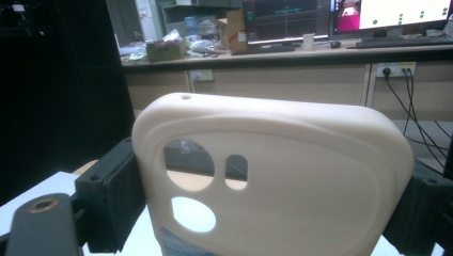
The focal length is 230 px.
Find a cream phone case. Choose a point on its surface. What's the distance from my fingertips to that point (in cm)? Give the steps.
Where the fingertips would meet: at (244, 141), depth ~ 11.2 cm
Cream phone case: at (299, 176), depth ~ 7.0 cm
Forward = object depth - fingertip depth = 7.0 - 11.2 = -4.2 cm
Right of the fingertips ~ 1.3 cm
Down from the fingertips ~ 0.8 cm
Distance = sqrt(forward**2 + right**2 + down**2) = sqrt((-4.2)**2 + 1.3**2 + 0.8**2) = 4.5 cm
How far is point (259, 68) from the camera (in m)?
1.57
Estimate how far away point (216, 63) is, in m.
1.58
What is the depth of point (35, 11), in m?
1.17
